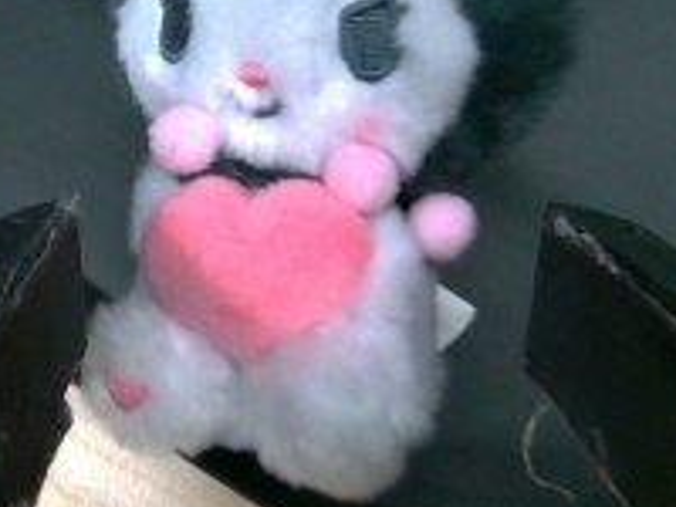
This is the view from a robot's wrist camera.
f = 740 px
Find the depth of the small plush toy at (292, 160). Answer in centimetres. Tell me briefly.
Answer: I'd estimate 10.4 cm.
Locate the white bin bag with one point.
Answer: I don't see the white bin bag anywhere in the frame.
What is the distance between point (664, 160) and point (454, 383), measured point to point? Answer in centimetres. Tell me briefly.
Answer: I get 6.0 cm.
